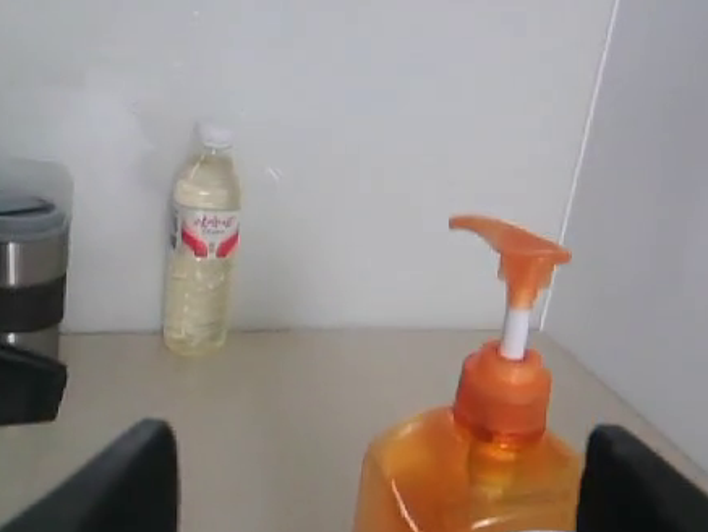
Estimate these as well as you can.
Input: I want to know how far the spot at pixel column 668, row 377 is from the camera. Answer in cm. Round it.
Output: 78cm
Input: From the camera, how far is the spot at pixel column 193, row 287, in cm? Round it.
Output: 80cm
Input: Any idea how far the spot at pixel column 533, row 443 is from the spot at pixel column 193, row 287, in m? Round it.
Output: 0.55m
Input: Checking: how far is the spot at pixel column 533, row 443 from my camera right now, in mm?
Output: 294mm
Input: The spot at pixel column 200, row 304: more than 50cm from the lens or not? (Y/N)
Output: Y
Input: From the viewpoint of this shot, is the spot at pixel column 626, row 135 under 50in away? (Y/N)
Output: Y
